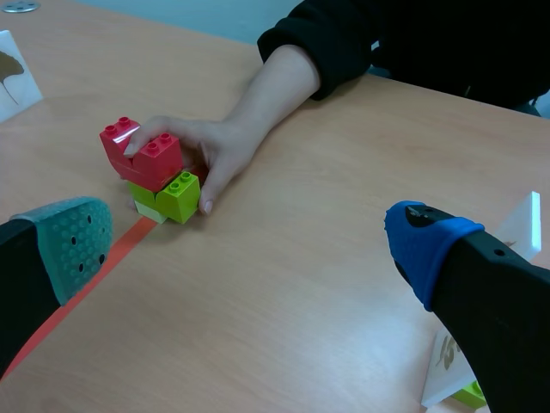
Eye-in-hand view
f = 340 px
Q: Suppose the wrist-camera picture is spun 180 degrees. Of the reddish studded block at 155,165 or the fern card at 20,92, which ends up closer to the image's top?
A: The reddish studded block.
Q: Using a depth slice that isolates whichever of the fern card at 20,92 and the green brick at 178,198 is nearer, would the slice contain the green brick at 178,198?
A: Yes.
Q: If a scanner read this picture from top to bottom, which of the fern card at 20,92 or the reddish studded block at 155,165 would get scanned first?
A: The fern card.
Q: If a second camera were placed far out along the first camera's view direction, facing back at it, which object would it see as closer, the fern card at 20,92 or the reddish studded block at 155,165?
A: The fern card.
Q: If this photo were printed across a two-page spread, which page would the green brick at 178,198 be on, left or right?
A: Left.
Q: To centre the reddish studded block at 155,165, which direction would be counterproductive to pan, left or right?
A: Right.
